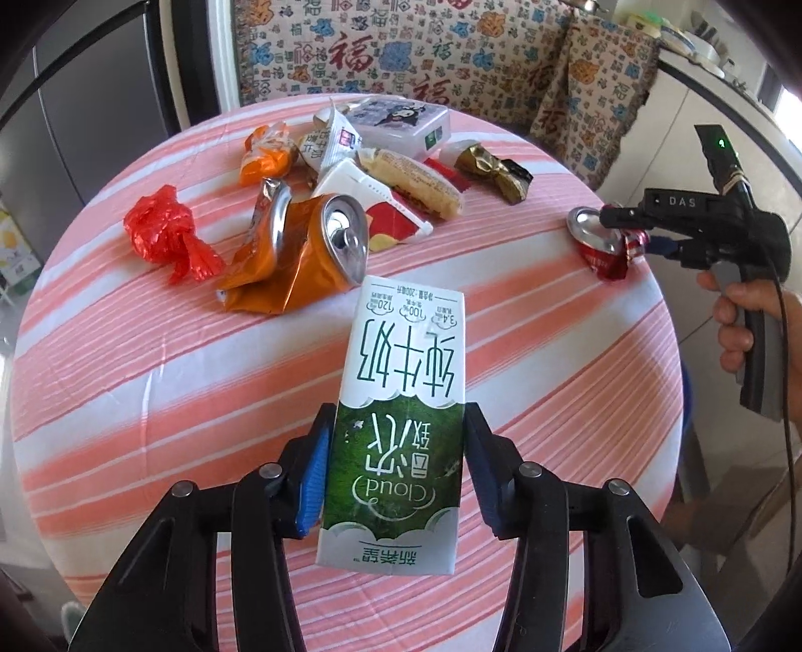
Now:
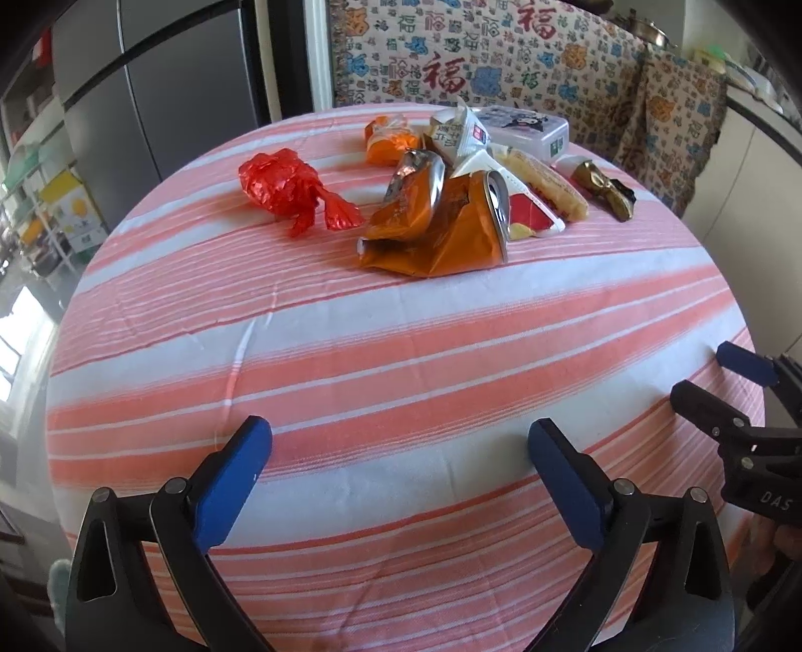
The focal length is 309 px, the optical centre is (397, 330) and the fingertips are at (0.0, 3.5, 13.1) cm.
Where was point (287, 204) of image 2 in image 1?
[164, 255]
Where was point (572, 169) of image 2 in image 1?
[455, 156]
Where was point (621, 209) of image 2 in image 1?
[511, 191]
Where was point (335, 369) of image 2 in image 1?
[213, 412]
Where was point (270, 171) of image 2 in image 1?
[147, 222]
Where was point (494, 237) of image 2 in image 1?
[335, 270]
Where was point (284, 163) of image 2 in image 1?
[159, 210]
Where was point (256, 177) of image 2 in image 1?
[136, 229]
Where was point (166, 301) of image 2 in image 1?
[85, 360]
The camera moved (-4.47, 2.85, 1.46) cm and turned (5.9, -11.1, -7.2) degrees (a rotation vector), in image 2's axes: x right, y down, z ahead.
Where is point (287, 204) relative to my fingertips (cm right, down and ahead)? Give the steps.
Match in image 1: (164, 255)
Lens distortion: too large to triangulate
Estimated depth ≈ 17.2 cm
Right of the camera ≈ -6.9 cm
Down from the camera ≈ -7.8 cm
Offset = (right, down, depth) - fingertips = (-6.9, -7.8, 17.2) - (0.0, 3.5, 13.1) = (-6.9, -11.3, 4.1) cm
Is that point where the fingertips would close? no
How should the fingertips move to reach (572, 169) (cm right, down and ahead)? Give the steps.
Match in image 1: (455, 156)
Lens distortion: too large to triangulate
Estimated depth ≈ 21.8 cm
Right of the camera ≈ 15.7 cm
Down from the camera ≈ -14.5 cm
Offset = (right, down, depth) - fingertips = (15.7, -14.5, 21.8) - (0.0, 3.5, 13.1) = (15.7, -18.0, 8.7) cm
Is that point where the fingertips would close? no
